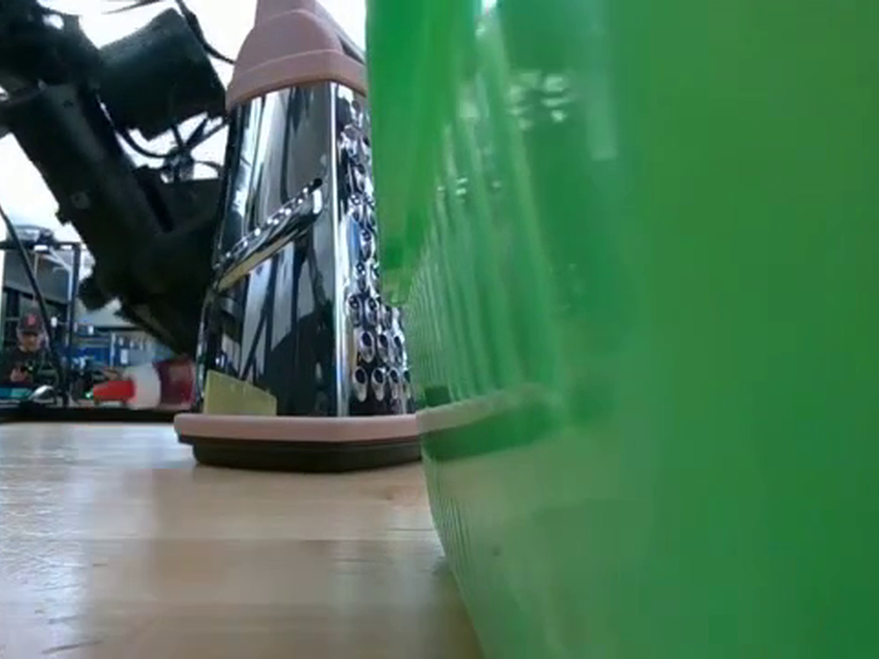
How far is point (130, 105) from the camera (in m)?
0.365
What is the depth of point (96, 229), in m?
0.376
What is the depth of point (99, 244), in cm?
38.0
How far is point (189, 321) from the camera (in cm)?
40.7
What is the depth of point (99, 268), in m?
0.396
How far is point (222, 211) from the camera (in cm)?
34.7
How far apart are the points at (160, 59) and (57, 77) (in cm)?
8.8
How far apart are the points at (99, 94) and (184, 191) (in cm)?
9.4
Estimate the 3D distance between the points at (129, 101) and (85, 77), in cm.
3.3
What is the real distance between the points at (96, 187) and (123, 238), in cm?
3.4
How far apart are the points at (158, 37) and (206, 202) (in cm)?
10.4
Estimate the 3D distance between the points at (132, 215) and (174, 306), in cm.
6.5
